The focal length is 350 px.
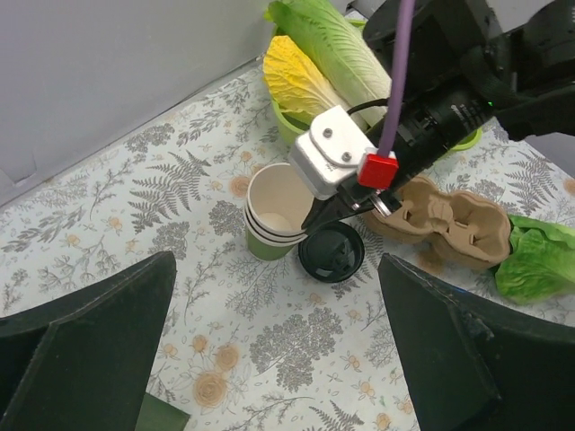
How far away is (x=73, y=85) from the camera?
1.493ft

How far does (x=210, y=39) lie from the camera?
1.888ft

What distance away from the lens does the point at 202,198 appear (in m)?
0.535

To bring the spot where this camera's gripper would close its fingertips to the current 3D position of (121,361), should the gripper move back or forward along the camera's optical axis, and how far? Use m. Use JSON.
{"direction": "back", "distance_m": 0.048}

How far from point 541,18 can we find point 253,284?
40.3 centimetres

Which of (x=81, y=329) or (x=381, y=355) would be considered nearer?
(x=81, y=329)

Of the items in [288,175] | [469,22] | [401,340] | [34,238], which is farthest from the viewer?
[34,238]

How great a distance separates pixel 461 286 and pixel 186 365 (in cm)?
41.5

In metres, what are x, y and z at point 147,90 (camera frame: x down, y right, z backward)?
(-0.203, -0.209, -0.553)

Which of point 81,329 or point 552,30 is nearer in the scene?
point 81,329

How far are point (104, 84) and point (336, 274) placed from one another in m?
0.420

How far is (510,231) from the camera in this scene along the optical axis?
1.663 ft

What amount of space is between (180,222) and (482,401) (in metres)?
0.479

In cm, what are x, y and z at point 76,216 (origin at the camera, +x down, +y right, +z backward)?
(-0.3, -28.8, -49.4)

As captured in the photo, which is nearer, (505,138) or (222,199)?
(222,199)

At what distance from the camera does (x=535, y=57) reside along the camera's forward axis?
8.88 inches

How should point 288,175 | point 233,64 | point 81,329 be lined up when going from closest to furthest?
point 81,329
point 288,175
point 233,64

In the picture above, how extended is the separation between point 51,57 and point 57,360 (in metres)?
0.460

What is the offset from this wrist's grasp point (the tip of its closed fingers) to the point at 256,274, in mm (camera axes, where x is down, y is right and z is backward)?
(60, -32, -348)

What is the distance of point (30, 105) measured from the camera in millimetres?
432

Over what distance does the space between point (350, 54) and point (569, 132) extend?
1.114ft

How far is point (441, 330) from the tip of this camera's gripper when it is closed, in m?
0.072

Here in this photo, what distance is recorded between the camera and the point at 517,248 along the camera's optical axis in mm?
482

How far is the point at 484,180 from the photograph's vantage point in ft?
2.085

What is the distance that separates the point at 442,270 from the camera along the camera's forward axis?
54.5cm

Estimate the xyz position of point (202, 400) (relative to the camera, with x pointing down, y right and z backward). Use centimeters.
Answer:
(21.9, -9.4, -42.1)

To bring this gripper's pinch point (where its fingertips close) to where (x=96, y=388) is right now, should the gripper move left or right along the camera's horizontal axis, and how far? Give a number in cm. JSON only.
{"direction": "left", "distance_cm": 4.5}
